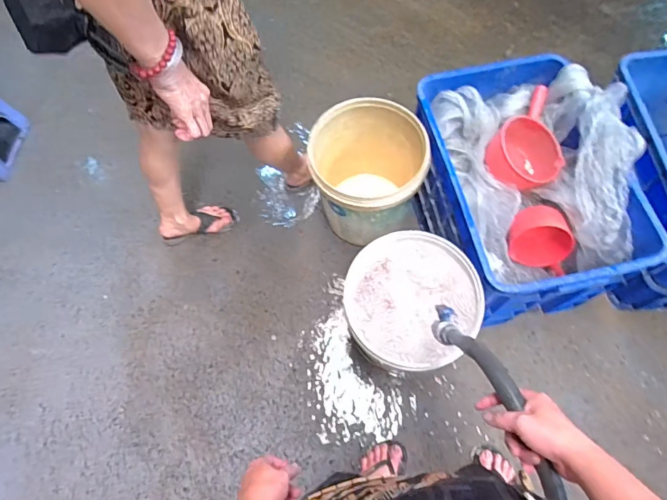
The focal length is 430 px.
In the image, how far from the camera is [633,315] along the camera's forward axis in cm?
123.5

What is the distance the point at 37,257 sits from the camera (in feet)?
4.942

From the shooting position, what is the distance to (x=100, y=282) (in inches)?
55.90

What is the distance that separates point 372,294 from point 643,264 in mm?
596

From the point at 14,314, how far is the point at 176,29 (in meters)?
1.227

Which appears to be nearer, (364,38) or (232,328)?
(232,328)

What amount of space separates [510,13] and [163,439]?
2081 millimetres

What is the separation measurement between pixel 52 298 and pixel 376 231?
41.95 inches

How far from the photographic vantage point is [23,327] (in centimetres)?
138.3

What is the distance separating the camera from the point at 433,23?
177.5 centimetres

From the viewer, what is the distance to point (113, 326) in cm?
134.9

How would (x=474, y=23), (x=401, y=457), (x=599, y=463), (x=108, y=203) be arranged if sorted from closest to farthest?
1. (x=599, y=463)
2. (x=401, y=457)
3. (x=108, y=203)
4. (x=474, y=23)

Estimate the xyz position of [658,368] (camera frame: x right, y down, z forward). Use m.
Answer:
(0.908, 0.330, 1.203)

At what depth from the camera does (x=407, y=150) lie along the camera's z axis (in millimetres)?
1222

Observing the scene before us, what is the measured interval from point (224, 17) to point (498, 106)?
82.6cm

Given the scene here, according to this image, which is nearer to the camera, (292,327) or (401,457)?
(401,457)

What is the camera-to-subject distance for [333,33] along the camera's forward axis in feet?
5.781

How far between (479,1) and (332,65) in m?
0.749

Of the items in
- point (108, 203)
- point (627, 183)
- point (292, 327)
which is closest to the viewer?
point (627, 183)

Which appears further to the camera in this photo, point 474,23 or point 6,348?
point 474,23

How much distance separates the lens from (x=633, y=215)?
3.235 ft

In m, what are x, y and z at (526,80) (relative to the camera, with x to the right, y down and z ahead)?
(0.539, -0.473, 1.198)

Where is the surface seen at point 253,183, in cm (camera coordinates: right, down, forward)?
(-28.3, -23.3, 153.1)
